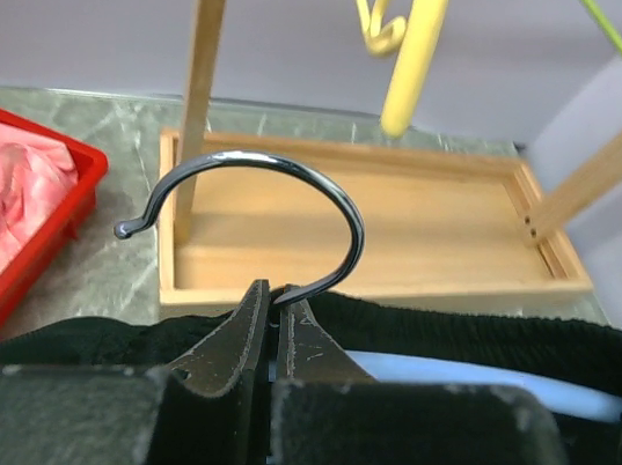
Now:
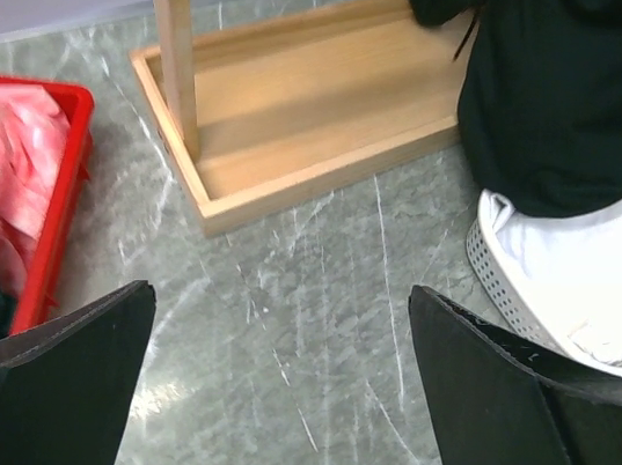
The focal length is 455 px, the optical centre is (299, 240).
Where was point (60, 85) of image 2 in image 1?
[83, 144]
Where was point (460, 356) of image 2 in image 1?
on the gripper
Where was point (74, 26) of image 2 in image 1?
[126, 98]
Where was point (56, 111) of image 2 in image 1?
[69, 167]
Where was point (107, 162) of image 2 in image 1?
[100, 228]
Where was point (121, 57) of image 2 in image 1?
[155, 135]
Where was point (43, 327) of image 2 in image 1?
on the gripper
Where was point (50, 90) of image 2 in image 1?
[70, 147]
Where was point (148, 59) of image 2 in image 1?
[175, 142]
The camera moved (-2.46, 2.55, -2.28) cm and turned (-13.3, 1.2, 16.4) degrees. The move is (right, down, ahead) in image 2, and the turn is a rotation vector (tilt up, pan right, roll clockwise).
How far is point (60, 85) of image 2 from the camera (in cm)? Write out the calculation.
Same point in image 1: (83, 144)
Lens distortion: small
With the camera's turn undone = (83, 144) rotated by (13.3, -1.2, -16.4) degrees = (22, 100)
Shift in x = 22 − 60 = -38 px
Pixels from centre = 22 − 299 = -277 px
Depth = (focal length × move right − pixels from centre × move ahead) ÷ shift = (455 × (-2.46) − (-277) × (-2.28)) ÷ (-38) = (-1119.3 − 631.56) ÷ (-38) = -1750.86 ÷ (-38) = 46.1 cm
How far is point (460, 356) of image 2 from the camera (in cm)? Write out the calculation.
Same point in image 1: it moves with the camera, so can't triangulate
Estimated depth ≈ 10.2 cm
